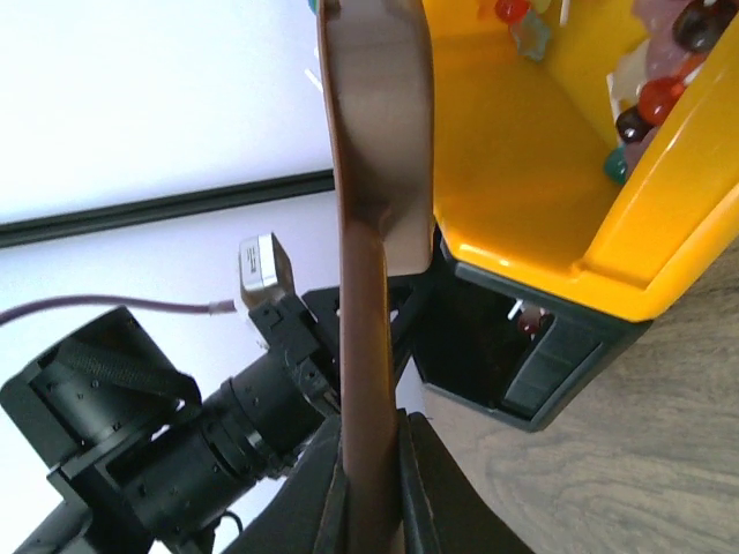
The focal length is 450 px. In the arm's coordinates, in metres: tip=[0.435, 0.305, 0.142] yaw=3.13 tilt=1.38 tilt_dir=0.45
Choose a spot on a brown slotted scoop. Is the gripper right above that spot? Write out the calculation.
Brown slotted scoop: at (375, 40)
Spot straight below the gripper: right of the image
Offset right in the image ≈ -0.064 m
Offset up in the image ≈ 0.053 m
Image right, in the arm's axes = (cos(yaw), sin(yaw)) = (cos(3.13), sin(3.13)) = (-1.000, 0.012)
Image up, in the arm's axes = (-sin(yaw), cos(yaw)) = (-0.012, -1.000)
Move = offset right × image right + offset up × image up = -0.064 × (-1.000, 0.012) + 0.053 × (-0.012, -1.000) = (0.063, -0.054) m
Goal = tip + move = (0.435, 0.305) + (0.063, -0.054) = (0.498, 0.251) m
Distance to move = √(0.063² + (-0.054)²) = 0.083 m
Lined up (within 0.02 m)? 0.083 ≥ 0.02, so no
